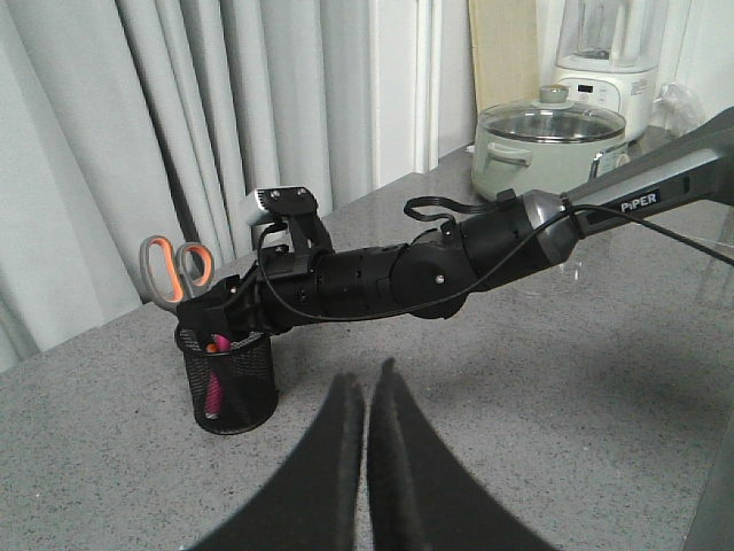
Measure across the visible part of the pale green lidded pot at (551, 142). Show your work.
Actual size ≈ 22.7 cm
Edges: (475, 145), (624, 134)
Size in the image = sqrt((624 - 475)^2 + (145 - 134)^2) = 149 px
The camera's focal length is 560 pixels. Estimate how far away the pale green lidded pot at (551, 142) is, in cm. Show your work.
Depth = focal length * actual size / size in the image = 560 * 22.7 / 149 = 85.3 cm
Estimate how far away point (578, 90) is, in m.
1.193
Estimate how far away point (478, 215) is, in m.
0.417
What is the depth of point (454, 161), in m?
1.192
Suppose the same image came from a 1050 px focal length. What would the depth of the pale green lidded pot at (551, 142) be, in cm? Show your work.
Depth = focal length * actual size / size in the image = 1050 * 22.7 / 149 = 160.0 cm
